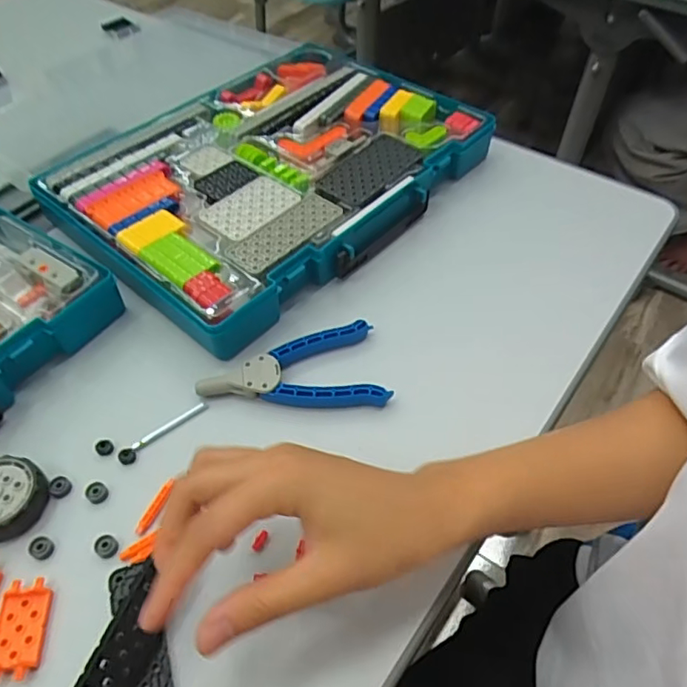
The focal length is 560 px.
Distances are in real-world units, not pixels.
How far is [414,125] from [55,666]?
50.4 cm

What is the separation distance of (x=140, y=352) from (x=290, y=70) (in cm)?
37.0

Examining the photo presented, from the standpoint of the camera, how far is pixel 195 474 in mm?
270

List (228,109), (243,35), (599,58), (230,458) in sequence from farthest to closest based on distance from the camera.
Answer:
(599,58) → (243,35) → (228,109) → (230,458)

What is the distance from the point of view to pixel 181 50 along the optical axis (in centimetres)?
74.6

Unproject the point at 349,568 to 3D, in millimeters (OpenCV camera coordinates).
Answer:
(2, 99, 245)

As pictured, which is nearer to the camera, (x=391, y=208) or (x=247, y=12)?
(x=391, y=208)

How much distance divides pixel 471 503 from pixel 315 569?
0.273 ft

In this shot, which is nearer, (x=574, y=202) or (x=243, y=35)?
(x=574, y=202)

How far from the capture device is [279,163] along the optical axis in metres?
0.509

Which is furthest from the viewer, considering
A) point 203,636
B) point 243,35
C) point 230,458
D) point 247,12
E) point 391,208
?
point 247,12

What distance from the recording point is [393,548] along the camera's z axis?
9.93 inches

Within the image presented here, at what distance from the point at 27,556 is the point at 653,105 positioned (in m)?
1.306

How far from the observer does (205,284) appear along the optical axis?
1.345 ft

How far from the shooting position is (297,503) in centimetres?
24.8

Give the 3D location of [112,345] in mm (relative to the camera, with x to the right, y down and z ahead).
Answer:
(-177, 1, 428)

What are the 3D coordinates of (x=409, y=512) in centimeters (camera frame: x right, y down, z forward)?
(3.1, 7.8, 25.9)

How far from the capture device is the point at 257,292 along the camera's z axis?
411mm

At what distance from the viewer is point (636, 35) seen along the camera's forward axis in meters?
0.956

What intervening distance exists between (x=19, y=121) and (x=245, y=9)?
63.02 inches

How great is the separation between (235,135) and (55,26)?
15.38 inches

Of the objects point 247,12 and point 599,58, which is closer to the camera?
point 599,58

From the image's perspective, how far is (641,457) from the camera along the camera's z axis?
32.0cm
